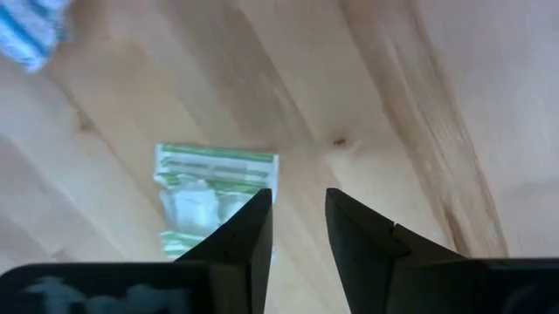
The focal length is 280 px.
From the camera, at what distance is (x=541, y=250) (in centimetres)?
14.1

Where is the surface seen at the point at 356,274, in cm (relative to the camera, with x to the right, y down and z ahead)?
(2.2, 3.3, 8.1)

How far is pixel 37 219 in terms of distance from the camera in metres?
0.161

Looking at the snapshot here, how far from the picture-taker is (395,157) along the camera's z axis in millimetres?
127

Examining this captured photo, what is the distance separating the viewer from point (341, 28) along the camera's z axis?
107mm

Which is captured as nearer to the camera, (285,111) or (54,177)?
(285,111)

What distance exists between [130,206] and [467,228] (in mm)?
173

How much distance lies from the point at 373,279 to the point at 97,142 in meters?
0.135

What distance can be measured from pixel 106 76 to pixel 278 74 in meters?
0.075

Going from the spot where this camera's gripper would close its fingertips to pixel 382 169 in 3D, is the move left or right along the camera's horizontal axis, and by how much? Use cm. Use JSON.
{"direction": "right", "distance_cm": 3.6}

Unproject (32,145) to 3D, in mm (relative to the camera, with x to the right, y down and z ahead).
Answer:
(-123, -6, 140)

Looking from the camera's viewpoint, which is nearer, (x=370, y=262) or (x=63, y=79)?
(x=370, y=262)

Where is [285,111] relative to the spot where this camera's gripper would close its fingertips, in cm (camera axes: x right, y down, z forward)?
(-0.8, -3.8, 1.3)

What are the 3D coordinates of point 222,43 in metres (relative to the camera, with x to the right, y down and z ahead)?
(-0.023, -0.045, 0.113)

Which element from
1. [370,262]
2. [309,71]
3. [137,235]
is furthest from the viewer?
[137,235]

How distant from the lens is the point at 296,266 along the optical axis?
16.0cm

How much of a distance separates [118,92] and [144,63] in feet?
0.063

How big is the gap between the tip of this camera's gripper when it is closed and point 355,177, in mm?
35

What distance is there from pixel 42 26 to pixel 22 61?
0.74 inches

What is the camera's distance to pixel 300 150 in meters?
0.129

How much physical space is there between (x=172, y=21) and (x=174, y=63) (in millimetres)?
16

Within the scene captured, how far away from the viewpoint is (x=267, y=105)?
0.122 meters

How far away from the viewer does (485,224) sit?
137mm

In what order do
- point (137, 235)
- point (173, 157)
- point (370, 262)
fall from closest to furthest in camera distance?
point (370, 262) → point (173, 157) → point (137, 235)

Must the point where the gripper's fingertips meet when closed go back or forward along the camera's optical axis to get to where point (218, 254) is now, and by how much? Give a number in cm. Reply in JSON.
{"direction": "back", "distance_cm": 4.8}

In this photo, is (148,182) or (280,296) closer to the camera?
(148,182)

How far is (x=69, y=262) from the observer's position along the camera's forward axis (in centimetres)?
17.4
